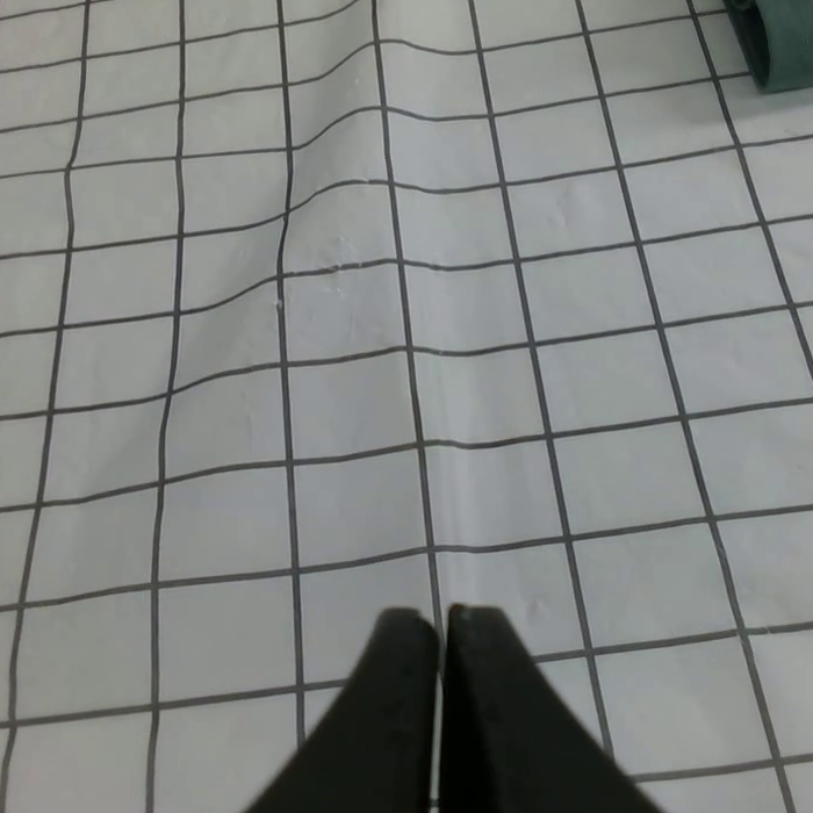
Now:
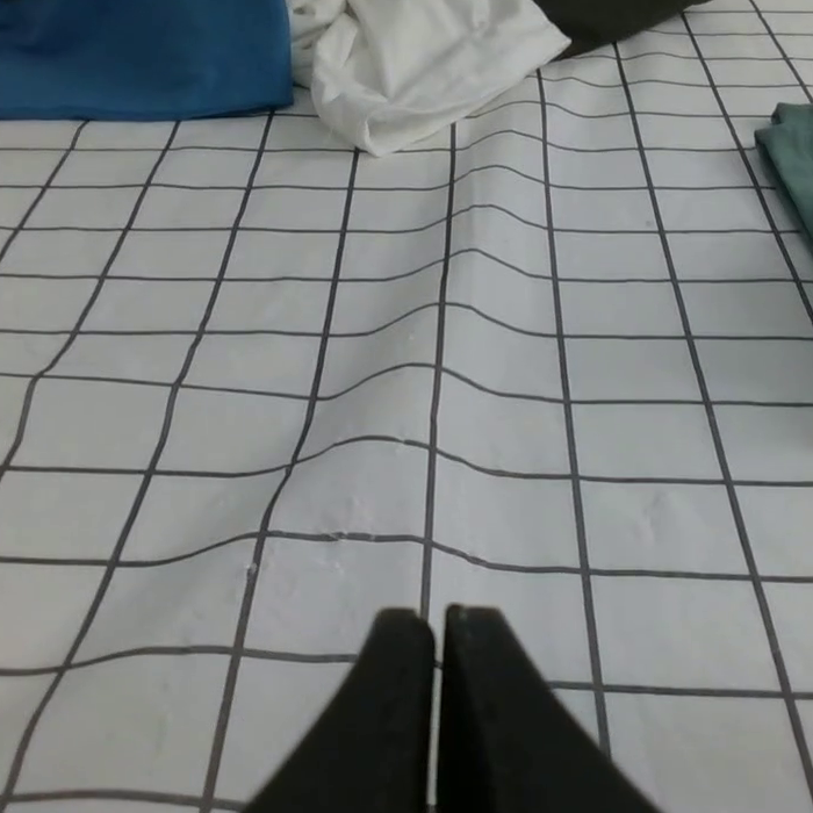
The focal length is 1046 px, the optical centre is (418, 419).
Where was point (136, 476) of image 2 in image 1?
[171, 241]
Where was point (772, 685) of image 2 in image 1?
[650, 321]
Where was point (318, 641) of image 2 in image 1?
[337, 348]
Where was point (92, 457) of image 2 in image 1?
[133, 230]
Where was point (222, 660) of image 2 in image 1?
[275, 372]
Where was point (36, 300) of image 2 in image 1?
[37, 91]
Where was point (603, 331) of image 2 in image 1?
[515, 39]
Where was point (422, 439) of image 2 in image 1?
[382, 177]
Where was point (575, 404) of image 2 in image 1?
[497, 117]
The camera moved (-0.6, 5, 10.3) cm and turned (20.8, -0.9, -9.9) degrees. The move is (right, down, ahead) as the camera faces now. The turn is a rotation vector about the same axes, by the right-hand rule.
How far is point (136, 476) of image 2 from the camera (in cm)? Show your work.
Match in image 1: (171, 241)
Lens distortion: small
Corrected for the turn = (171, 241) rotated by (-20.8, 0.9, 9.9) degrees = (190, 584)
Disparity in y = 584 - 476 = 108 px
Pixels from centre = 584 - 419 = 165 px
Depth = (focal length · move down - pixels from centre · move ahead) / disparity = (1046 · 5 - 165 · 10.3) / 108 = (5230 - 1699.5) / 108 = 3530.5 / 108 = 32.7 cm
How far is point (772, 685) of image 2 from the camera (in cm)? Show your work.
Match in image 1: (650, 321)
Lens distortion: small
Corrected for the turn = (650, 321) rotated by (-20.8, 0.9, 9.9) degrees = (657, 752)
Disparity in x = 657 - 772 = -115 px
Pixels from centre = 657 - 418 = 239 px
Depth = (focal length · move right - pixels from centre · move ahead) / disparity = (1046 · (-0.6) - 239 · 10.3) / (-115) = (-627.6 - 2461.7) / (-115) = -3089.3 / (-115) = 26.9 cm
